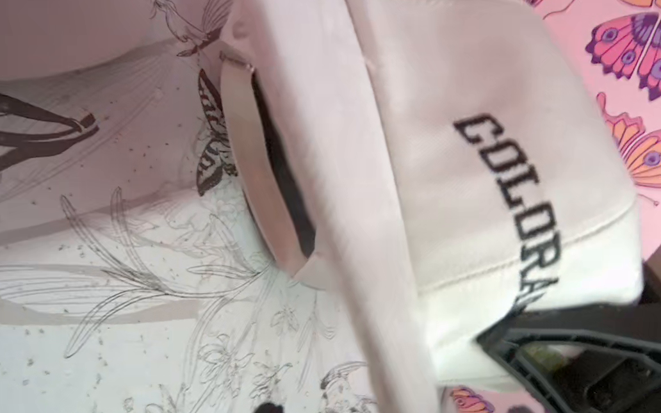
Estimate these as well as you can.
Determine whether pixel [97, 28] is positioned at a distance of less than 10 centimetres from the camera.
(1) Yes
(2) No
2
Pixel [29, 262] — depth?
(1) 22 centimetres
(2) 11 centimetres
1
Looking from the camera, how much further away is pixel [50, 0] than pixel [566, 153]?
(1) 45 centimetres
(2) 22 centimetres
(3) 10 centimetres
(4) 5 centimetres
3
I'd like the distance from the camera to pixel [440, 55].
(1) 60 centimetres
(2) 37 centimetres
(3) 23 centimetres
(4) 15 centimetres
4
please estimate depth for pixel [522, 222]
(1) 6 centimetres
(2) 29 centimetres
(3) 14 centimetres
3
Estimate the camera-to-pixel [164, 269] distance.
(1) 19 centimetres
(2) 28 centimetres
2
